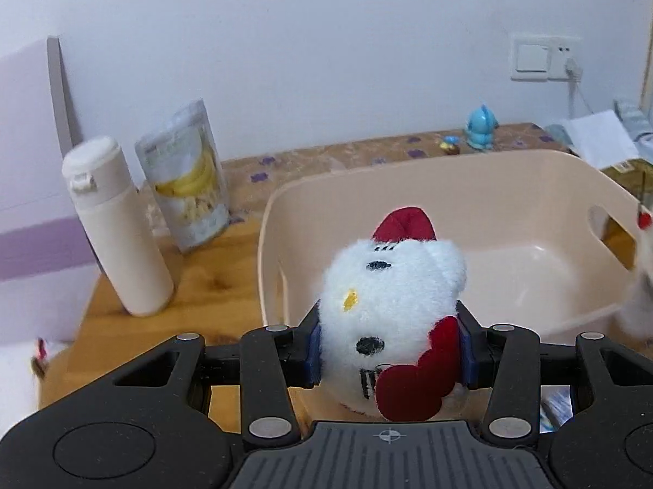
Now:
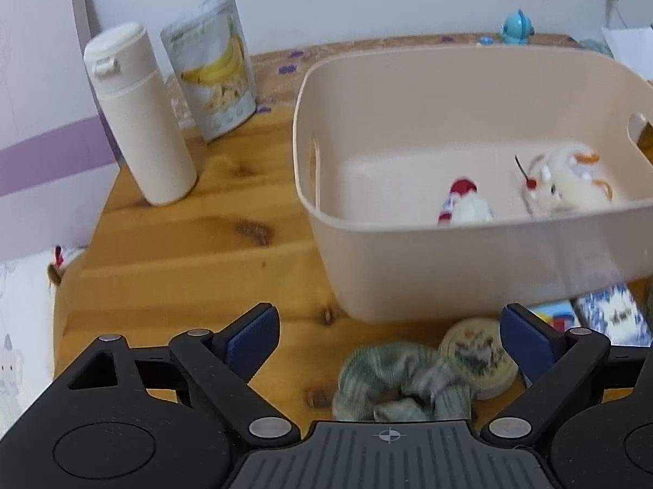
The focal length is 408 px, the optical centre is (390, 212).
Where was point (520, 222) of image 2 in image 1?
hidden
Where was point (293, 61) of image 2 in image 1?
[264, 169]
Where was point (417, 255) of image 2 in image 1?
hidden
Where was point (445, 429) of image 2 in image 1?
on the gripper
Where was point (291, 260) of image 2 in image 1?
hidden
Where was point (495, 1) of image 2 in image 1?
[459, 97]
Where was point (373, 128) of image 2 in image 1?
[340, 244]
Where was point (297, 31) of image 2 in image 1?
[268, 136]
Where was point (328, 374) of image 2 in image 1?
hidden
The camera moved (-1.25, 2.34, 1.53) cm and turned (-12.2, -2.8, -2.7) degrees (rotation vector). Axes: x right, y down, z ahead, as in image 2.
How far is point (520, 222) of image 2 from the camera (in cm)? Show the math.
Match in image 1: hidden, so can't triangulate
Depth by eye: about 18.9 cm
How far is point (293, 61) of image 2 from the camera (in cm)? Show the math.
Match in image 1: (264, 169)
Lens distortion: too large to triangulate
Depth by eye: about 59.0 cm
